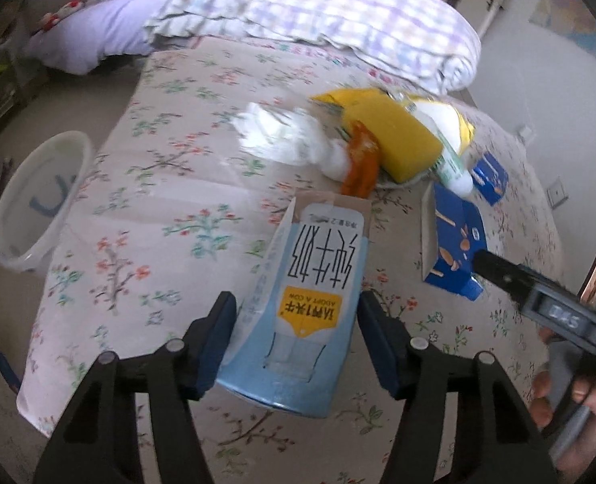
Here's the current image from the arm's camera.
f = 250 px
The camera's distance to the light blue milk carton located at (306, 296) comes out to 10.9 centimetres.
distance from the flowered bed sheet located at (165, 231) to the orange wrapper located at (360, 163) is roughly 15.6 centimetres
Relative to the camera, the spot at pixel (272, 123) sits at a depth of 17.1 centimetres.
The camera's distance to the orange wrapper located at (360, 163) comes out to 18.2 centimetres.
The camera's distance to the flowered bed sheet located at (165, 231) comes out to 16.1 centimetres.
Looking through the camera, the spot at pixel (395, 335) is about 8.2 centimetres away.
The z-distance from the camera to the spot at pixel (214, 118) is 22.1 centimetres.
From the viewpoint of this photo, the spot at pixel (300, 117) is 17.6 centimetres away.
